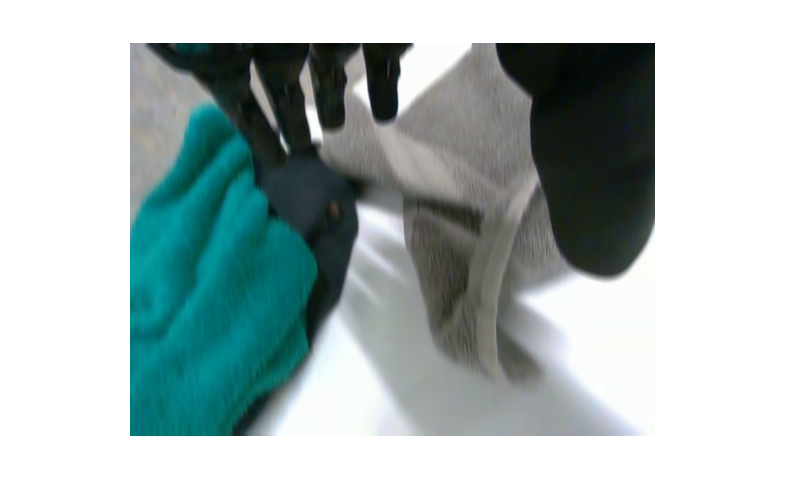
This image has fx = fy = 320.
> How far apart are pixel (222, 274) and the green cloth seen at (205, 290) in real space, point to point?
Best guess: 1.3cm.
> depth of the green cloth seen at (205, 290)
19.0cm or so.
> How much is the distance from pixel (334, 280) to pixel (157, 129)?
46.2cm
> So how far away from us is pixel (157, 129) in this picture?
Pixel (157, 129) sits about 50.2cm away.
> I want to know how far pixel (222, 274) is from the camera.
Its depth is about 19.3cm.
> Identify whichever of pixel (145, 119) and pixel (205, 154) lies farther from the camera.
It's pixel (145, 119).
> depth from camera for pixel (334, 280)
24.8cm.
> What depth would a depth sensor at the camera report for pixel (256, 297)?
Pixel (256, 297) sits about 19.7cm away.
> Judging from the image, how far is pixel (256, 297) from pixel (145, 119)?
Roughly 47.1cm in a straight line.
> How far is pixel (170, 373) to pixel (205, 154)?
roughly 16.9cm
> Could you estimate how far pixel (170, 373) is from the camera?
Depth: 17.3cm.
